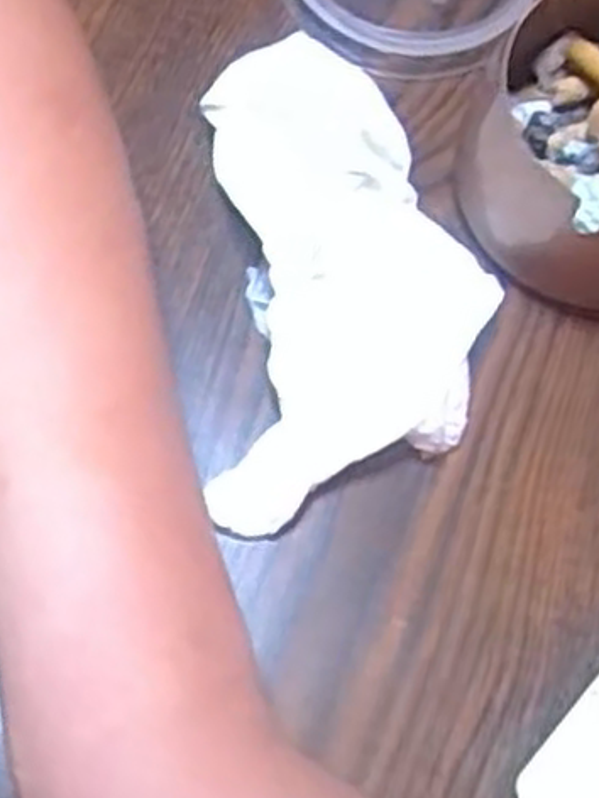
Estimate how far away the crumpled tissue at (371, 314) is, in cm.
34.2
